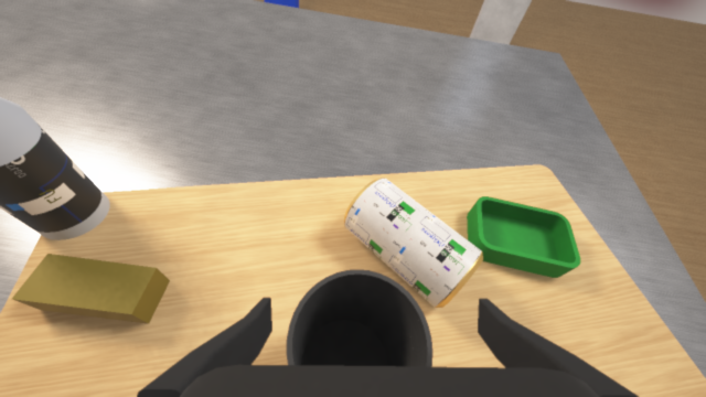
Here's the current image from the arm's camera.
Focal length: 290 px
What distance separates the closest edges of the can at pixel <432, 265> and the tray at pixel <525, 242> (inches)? 1 inch
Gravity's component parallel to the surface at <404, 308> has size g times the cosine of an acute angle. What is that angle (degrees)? 0°
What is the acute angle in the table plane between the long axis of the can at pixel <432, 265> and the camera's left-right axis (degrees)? 44°
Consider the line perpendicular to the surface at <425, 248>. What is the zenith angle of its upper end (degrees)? 28°
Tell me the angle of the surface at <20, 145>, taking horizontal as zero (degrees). 90°
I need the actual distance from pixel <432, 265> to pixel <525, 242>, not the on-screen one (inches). 6 inches
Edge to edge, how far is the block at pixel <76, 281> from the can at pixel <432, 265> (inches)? 7 inches
